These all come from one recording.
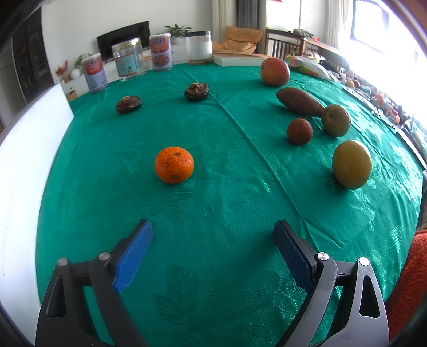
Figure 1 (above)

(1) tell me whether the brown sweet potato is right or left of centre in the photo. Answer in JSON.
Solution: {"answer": "right"}
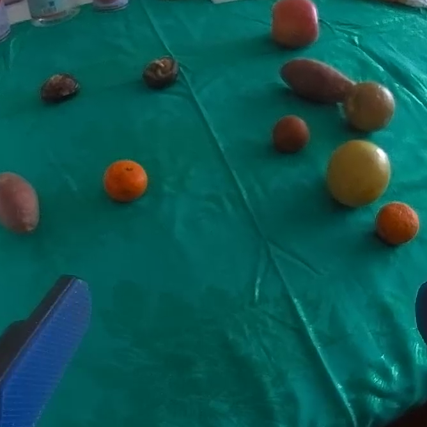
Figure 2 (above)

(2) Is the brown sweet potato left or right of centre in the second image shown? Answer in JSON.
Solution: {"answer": "right"}
